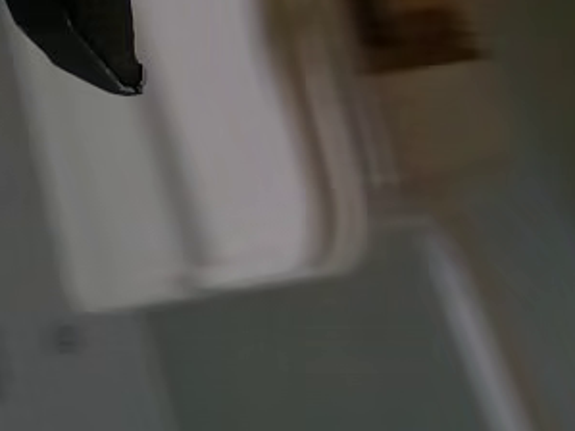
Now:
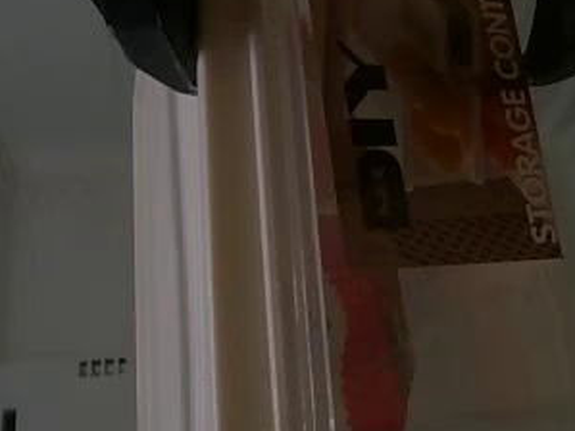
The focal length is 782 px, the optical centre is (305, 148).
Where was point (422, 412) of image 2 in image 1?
moved
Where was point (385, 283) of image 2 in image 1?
moved
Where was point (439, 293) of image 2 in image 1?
moved
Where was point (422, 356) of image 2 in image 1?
moved
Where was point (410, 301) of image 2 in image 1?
moved
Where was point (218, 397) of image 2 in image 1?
moved
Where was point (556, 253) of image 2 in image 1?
on the gripper
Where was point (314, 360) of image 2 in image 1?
moved
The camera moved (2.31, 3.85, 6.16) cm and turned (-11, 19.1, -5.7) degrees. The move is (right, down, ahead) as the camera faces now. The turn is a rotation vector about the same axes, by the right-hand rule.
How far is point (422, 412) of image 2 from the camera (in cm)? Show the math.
Match in image 1: it moved, so can't triangulate
Depth by eye: about 9.1 cm
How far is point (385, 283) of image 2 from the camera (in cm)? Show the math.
Match in image 1: it moved, so can't triangulate
Depth by eye: about 9.1 cm
